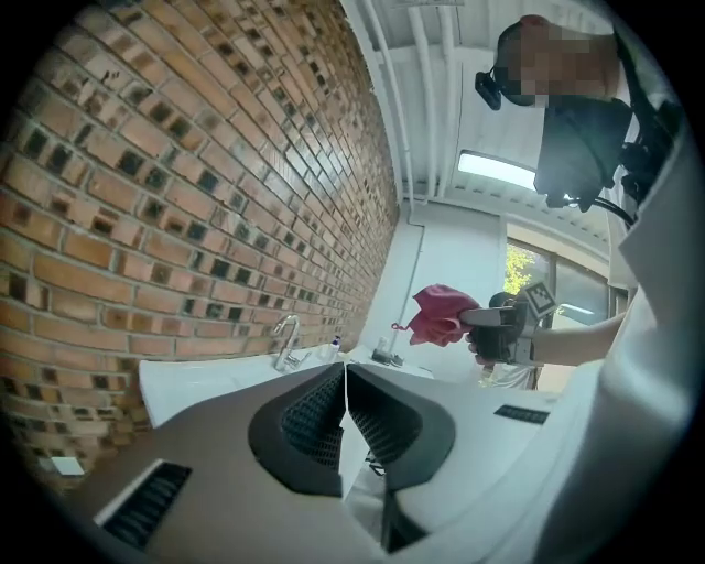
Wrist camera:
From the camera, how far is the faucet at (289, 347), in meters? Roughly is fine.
It's roughly 0.64 m from the lens.
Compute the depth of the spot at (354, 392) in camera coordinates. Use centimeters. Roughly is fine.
The camera is 9 cm from the spot at (354, 392).
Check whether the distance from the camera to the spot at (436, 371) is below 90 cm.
No
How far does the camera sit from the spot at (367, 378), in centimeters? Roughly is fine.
The camera is 8 cm from the spot at (367, 378).
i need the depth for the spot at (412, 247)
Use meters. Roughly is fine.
1.98 m from the camera.
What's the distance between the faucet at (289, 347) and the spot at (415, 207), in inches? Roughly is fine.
It comes to 90 in.
